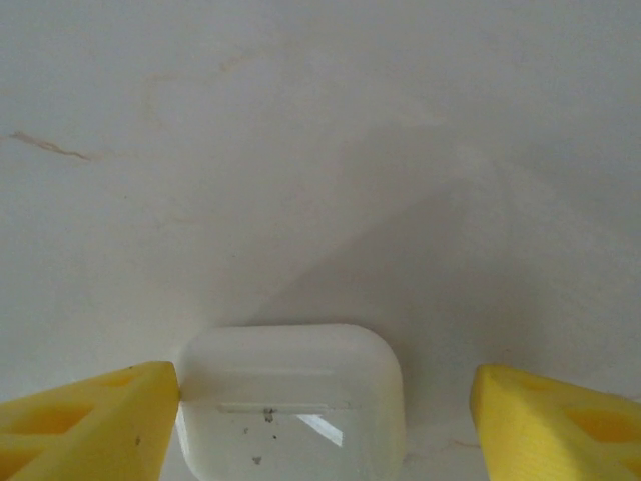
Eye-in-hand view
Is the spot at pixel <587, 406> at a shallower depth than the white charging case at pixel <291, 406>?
Yes
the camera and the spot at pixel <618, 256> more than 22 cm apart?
No
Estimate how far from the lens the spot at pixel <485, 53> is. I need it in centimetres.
8.9 cm
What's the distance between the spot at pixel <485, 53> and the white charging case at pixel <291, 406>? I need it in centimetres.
9.2 cm
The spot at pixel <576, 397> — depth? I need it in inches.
2.8 in
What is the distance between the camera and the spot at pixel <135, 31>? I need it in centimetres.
10.3 cm
